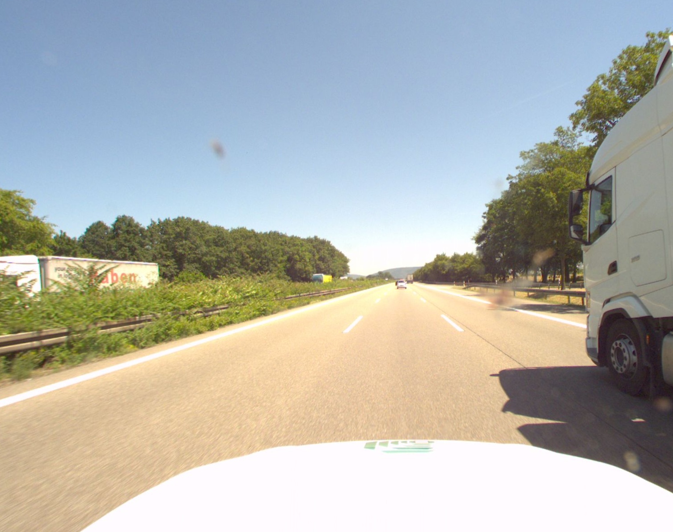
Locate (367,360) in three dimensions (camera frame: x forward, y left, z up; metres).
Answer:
(8.25, -0.64, -1.80)

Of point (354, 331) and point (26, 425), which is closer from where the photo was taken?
point (26, 425)

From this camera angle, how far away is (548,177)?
3451 centimetres

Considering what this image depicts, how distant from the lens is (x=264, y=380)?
22.7ft

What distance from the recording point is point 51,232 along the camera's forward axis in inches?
1472

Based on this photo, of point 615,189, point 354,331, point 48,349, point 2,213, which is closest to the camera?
point 615,189

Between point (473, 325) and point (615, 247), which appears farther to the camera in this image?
point (473, 325)

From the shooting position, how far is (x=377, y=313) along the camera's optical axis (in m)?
19.9

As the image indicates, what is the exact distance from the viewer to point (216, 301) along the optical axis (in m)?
16.5

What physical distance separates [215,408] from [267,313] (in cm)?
1542

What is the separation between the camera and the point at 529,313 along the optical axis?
17575mm

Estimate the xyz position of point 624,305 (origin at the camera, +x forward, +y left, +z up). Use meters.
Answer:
(5.15, -3.74, -0.51)

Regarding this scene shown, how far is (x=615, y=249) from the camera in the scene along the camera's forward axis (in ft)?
17.6

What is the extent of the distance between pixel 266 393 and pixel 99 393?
7.91 feet

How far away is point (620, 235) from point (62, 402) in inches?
303

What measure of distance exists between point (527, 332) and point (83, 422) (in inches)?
408

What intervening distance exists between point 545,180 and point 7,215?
41.3 meters

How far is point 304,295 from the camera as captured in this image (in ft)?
103

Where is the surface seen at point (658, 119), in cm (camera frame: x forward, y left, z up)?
(436, -353, 158)

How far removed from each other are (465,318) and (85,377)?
1251 cm

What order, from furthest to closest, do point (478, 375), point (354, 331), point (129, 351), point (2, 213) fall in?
point (2, 213) > point (354, 331) > point (129, 351) > point (478, 375)

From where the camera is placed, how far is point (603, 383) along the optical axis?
5.62 meters

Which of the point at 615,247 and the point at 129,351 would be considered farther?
the point at 129,351
